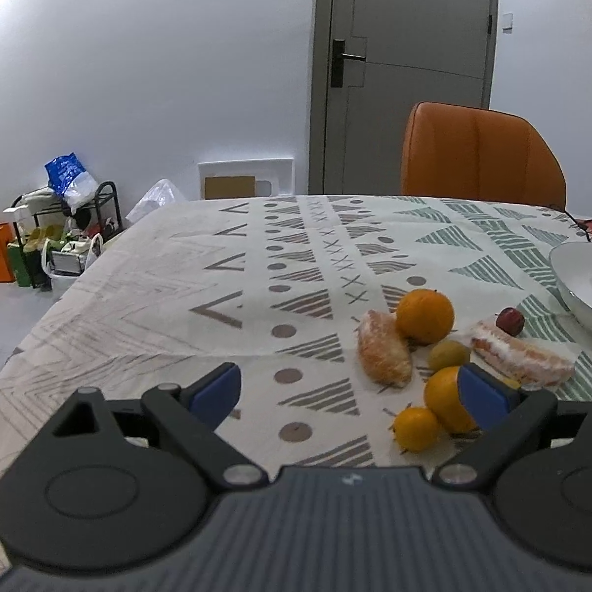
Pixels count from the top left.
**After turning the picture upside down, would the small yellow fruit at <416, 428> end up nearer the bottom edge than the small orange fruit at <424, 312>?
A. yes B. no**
B.

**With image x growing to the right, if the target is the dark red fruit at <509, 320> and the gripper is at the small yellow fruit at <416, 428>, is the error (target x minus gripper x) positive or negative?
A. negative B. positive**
B.

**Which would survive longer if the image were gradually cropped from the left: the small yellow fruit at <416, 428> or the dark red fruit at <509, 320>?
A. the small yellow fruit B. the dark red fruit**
B.

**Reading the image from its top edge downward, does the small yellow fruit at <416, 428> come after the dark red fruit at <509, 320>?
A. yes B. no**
A.

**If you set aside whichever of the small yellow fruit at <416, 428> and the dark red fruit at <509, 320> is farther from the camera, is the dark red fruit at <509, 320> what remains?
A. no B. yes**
A.

